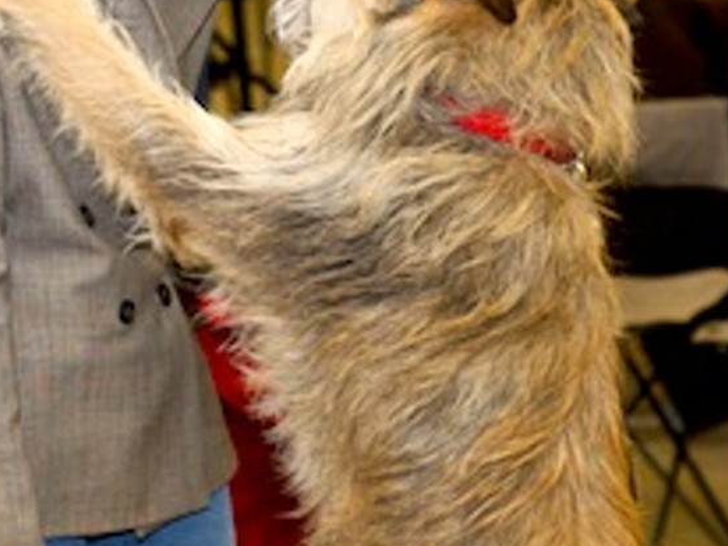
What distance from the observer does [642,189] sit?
20.1ft

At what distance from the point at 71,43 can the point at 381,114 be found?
33 centimetres

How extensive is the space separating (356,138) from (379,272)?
123 mm

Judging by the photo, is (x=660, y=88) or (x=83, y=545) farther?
(x=660, y=88)

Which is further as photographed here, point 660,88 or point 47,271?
point 660,88

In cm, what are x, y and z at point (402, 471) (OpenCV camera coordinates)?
(3, 18, 269)

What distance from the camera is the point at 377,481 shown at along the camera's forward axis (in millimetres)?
2700

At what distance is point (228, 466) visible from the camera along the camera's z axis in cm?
272

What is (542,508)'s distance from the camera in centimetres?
266

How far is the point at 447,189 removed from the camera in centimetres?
264

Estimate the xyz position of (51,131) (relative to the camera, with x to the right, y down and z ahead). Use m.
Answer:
(-0.27, -0.12, 2.53)

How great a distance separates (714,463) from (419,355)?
3755 mm

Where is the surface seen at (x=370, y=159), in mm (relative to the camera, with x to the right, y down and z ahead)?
(6, -101, 2650)

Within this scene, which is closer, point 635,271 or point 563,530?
point 563,530

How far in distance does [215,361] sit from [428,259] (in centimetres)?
152

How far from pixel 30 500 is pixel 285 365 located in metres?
0.36

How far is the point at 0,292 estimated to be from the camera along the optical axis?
8.03ft

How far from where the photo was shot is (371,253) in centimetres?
266

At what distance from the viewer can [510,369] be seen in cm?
266

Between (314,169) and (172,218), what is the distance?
141 millimetres

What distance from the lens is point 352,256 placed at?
8.74ft
